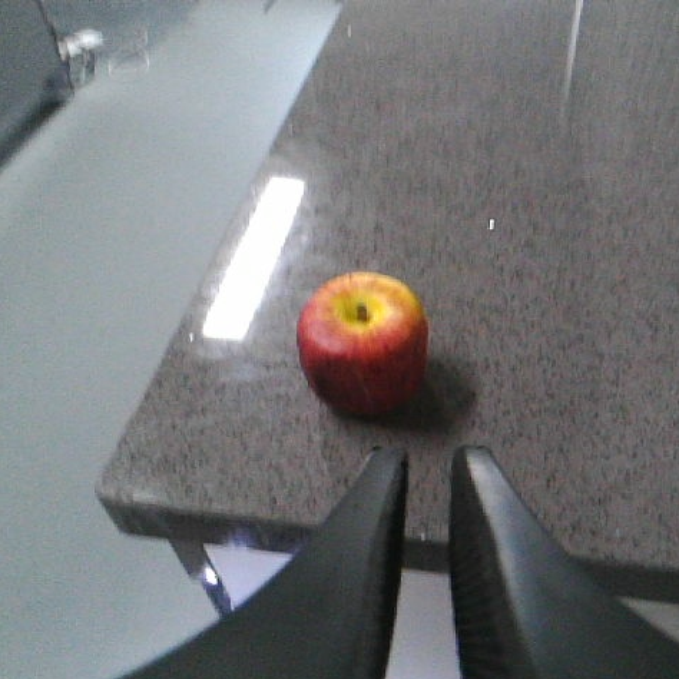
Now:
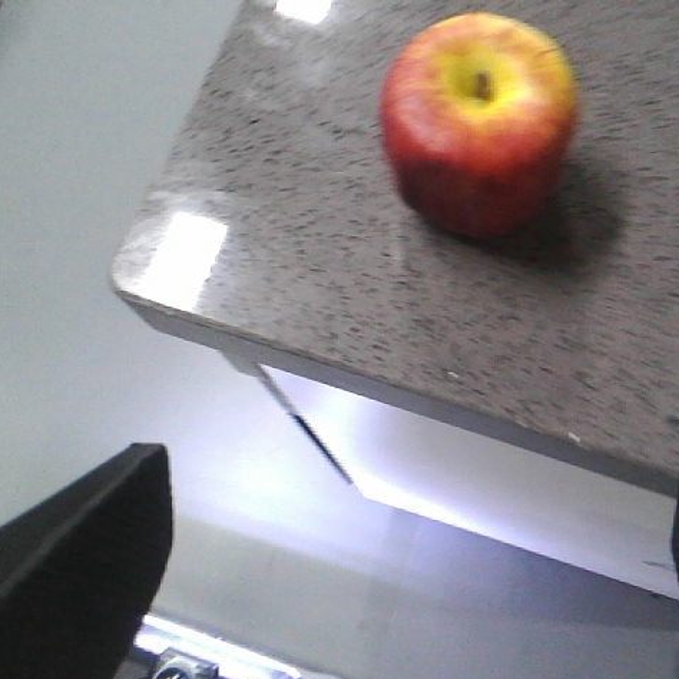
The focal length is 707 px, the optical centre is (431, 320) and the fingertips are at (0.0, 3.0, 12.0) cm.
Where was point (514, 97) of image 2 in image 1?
[382, 316]
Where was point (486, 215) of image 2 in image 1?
[374, 393]
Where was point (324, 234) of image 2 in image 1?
[262, 433]
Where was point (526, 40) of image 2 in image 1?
[385, 284]
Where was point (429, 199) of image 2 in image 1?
[334, 390]
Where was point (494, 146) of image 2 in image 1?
[372, 344]
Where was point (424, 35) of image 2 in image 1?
[322, 288]
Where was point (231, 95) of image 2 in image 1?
[187, 355]
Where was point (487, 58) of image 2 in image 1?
[362, 296]
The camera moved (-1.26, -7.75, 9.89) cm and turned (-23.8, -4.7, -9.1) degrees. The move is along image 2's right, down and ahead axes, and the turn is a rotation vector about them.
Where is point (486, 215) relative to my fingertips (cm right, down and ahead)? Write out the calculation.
In image 1: (374, 393)
Lens distortion: small
Without the rotation = (374, 393) rotated by (23.8, 4.7, 9.1) degrees = (444, 87)
Shift in y = 87 - 215 = -128 px
Pixels from centre = 87 - 320 = -233 px
Depth = (focal length * move down - pixels from centre * move ahead) / shift = (707 * (-7.75) - (-233) * 9.89) / (-128) = (-5479.25 - (-2304.37)) / (-128) = -3174.88 / (-128) = 24.8 cm
Right of the camera = (x - centre x) * depth / focal length = (486 - 431) * 24.8 / 707 = 1.9 cm
Down from the camera = (y - centre y) * depth / focal length = (215 - 320) * 24.8 / 707 = -3.7 cm
From the fingertips = (right, down, depth) - fingertips = (1.9, -3.7, 24.8) - (0.0, 3.0, 12.0) = (1.9, -6.7, 12.8) cm
Would closing now pinch that exact spot? no
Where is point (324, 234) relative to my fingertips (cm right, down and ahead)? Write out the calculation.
In image 1: (262, 433)
Lens distortion: small
Without the rotation = (262, 433) rotated by (23.8, 4.7, 9.1) degrees = (327, 112)
Shift in y = 112 - 234 = -122 px
Pixels from centre = 112 - 320 = -208 px
Depth = (focal length * move down - pixels from centre * move ahead) / shift = (707 * (-7.75) - (-208) * 9.89) / (-122) = (-5479.25 - (-2057.12)) / (-122) = -3422.13 / (-122) = 28.1 cm
Right of the camera = (x - centre x) * depth / focal length = (324 - 431) * 28.1 / 707 = -4.3 cm
Down from the camera = (y - centre y) * depth / focal length = (234 - 320) * 28.1 / 707 = -3.4 cm
From the fingertips = (right, down, depth) - fingertips = (-4.3, -3.4, 28.1) - (0.0, 3.0, 12.0) = (-4.3, -6.4, 16.1) cm
Would closing now pinch that exact spot? no
